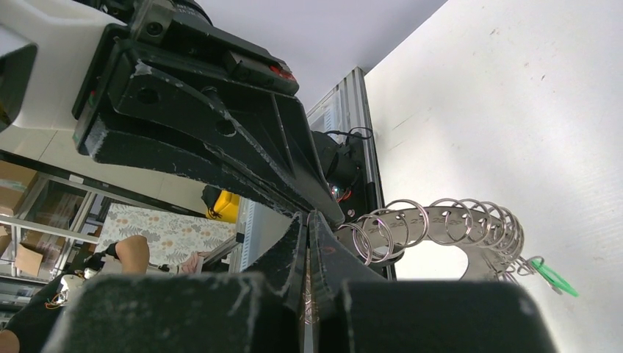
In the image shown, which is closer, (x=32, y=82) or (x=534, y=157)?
(x=32, y=82)

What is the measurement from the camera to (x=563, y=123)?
1.167ft

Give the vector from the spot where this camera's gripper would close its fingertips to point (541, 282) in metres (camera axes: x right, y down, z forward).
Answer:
(0.232, 0.086, 0.167)

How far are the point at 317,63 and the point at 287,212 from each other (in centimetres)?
69.6

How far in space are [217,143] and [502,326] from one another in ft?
0.420

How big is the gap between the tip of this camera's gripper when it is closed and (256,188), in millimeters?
30

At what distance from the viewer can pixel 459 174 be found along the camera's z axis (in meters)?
0.440

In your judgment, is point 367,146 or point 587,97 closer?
point 587,97

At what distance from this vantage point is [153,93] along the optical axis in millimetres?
120

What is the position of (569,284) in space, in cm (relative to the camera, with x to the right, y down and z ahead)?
(24.4, 10.0, 29.8)

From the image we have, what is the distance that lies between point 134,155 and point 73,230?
2.762 metres

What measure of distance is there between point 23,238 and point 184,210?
1045mm

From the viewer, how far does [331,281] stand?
7.0 centimetres

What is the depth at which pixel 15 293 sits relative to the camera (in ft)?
7.496

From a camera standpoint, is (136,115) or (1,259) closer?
(136,115)

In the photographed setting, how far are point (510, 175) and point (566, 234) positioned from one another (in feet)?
0.300

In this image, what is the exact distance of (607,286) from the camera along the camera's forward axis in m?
0.277

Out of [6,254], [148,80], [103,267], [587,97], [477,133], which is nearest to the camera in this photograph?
[148,80]

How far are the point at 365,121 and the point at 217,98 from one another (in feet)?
1.806

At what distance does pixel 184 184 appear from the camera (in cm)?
271.5

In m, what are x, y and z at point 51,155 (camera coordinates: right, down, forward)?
(-1.844, -0.167, 2.218)

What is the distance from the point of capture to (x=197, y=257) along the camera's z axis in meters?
1.083

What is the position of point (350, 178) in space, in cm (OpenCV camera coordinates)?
(7.4, -0.2, 60.6)

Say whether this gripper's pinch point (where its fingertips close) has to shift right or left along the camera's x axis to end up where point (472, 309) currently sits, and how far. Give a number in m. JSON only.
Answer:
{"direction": "right", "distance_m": 0.017}

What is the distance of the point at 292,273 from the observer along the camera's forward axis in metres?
0.077

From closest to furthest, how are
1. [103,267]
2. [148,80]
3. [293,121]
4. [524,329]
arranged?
[524,329] → [148,80] → [293,121] → [103,267]

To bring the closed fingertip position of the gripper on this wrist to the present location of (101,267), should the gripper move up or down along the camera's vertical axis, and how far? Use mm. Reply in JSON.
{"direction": "down", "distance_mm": 242}
